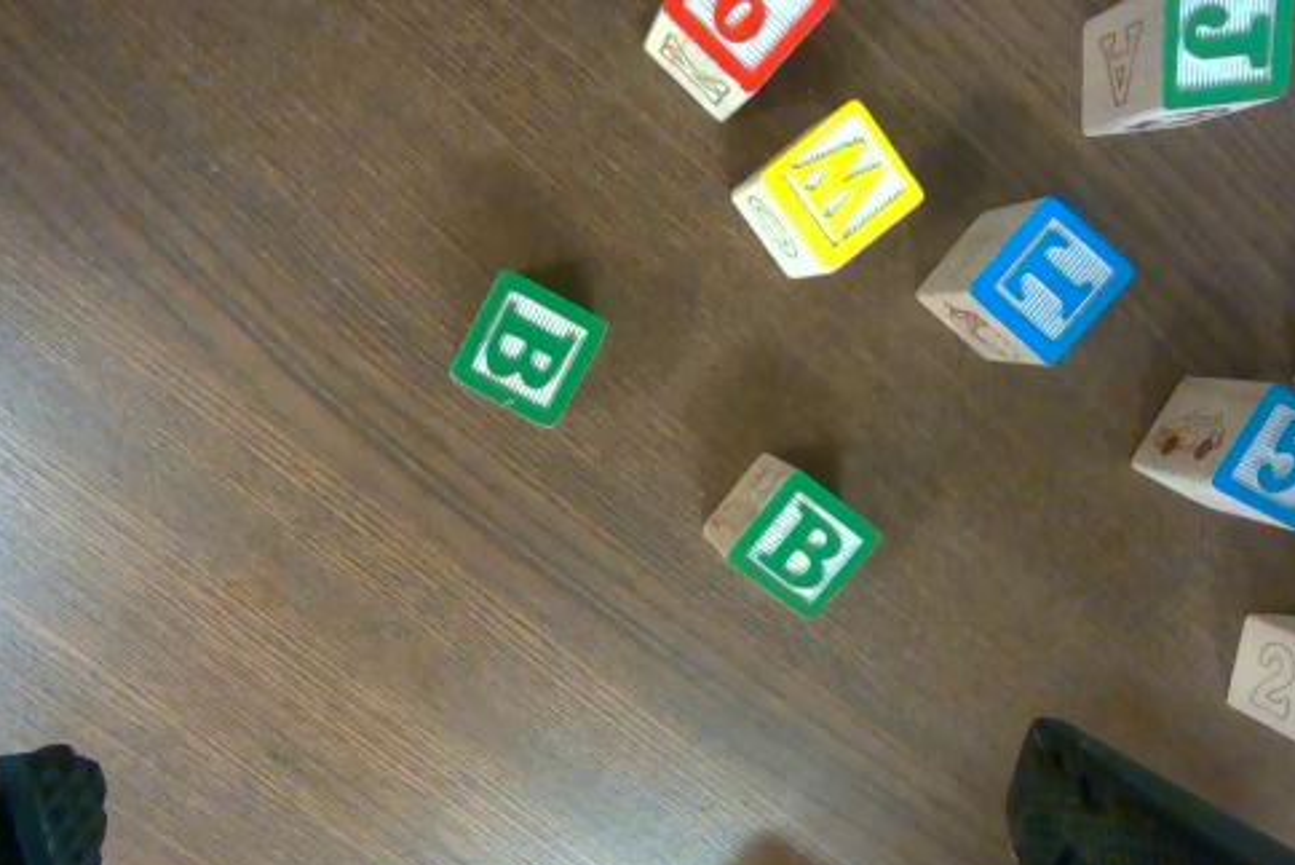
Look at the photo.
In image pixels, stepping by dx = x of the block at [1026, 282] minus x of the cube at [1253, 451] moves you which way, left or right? Left
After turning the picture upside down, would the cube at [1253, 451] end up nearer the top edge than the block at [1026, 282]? Yes
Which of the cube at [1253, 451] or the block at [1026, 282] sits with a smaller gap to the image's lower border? The cube
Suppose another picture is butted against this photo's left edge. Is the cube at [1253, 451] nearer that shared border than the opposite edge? No
